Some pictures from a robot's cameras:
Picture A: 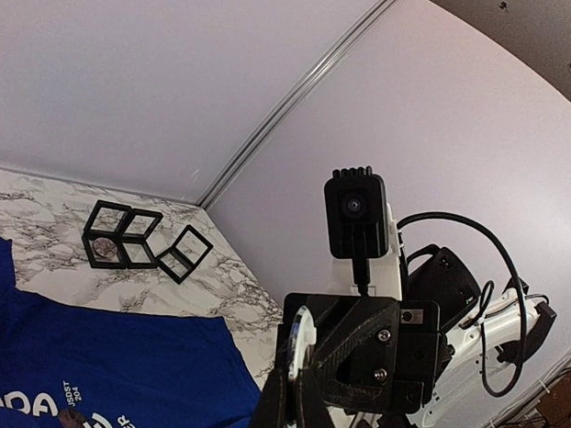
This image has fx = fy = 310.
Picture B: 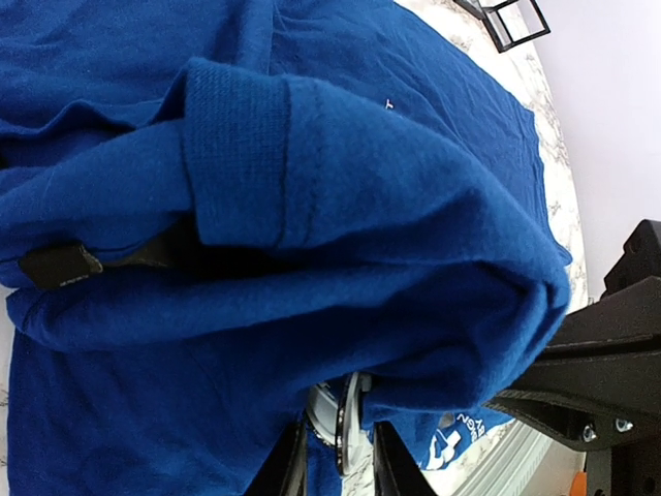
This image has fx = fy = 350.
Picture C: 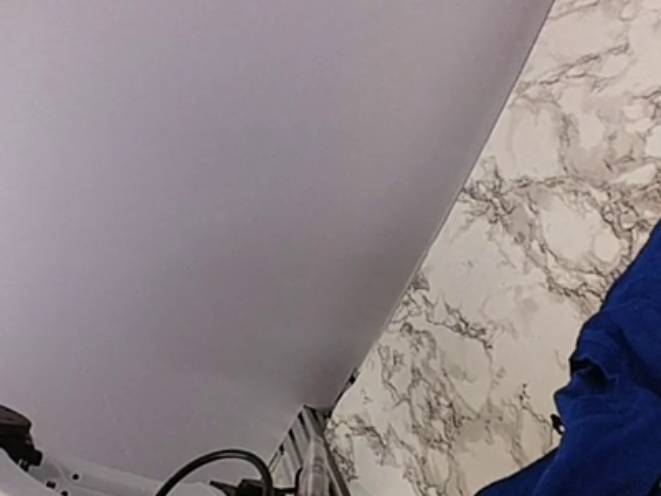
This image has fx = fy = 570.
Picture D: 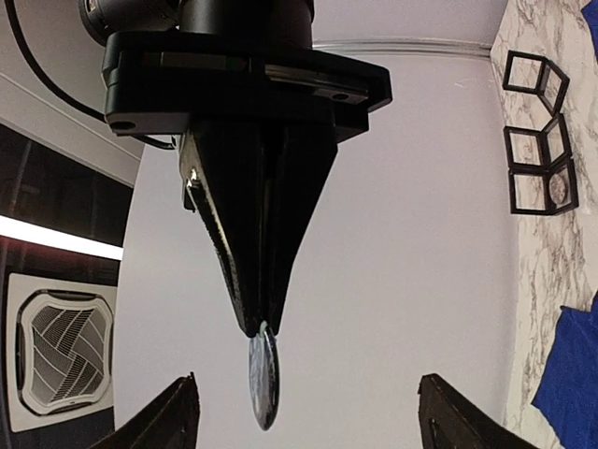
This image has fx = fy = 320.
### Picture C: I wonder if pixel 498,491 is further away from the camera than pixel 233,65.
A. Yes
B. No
B

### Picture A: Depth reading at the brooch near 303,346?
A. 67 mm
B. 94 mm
B

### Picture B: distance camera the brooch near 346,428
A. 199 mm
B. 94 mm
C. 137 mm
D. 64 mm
B

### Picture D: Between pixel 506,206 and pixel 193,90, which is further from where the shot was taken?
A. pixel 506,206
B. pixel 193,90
A

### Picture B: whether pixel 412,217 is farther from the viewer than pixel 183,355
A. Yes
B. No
B

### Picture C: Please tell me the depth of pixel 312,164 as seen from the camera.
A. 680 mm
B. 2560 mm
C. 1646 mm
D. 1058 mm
A

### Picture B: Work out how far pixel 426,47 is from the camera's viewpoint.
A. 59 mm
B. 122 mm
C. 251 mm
C

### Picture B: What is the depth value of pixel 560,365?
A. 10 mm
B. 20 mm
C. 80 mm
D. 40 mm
C

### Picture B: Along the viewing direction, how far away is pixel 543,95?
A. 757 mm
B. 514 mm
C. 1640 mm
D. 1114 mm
B

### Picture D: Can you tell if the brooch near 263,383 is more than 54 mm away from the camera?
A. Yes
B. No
A

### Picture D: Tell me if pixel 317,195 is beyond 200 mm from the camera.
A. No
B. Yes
A

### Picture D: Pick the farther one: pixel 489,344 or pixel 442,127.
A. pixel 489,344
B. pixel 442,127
B

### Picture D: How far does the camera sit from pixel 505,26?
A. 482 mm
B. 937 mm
A

